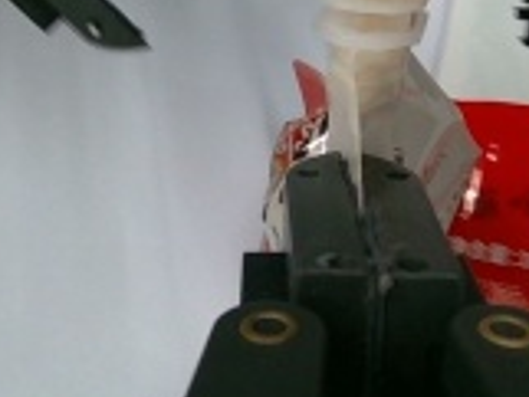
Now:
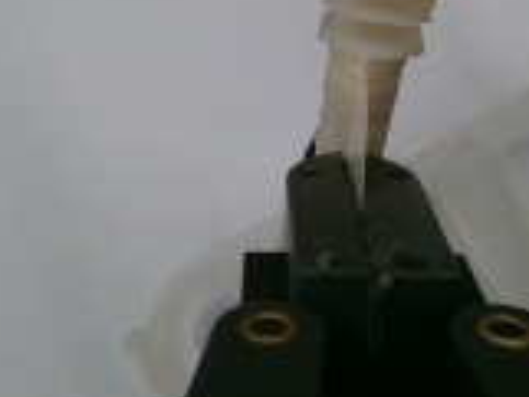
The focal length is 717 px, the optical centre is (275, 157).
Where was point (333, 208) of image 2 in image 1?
on the gripper
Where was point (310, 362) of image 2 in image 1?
on the gripper
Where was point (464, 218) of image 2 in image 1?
out of view
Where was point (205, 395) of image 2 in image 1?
on the gripper
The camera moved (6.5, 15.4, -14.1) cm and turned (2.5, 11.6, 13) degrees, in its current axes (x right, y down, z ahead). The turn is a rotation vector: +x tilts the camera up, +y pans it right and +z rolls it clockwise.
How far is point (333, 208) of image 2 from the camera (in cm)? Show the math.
Same point in image 1: it moves with the camera, so can't triangulate
Depth ~ 9.9 cm
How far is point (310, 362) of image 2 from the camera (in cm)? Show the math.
Same point in image 1: it moves with the camera, so can't triangulate
Depth ~ 6.8 cm
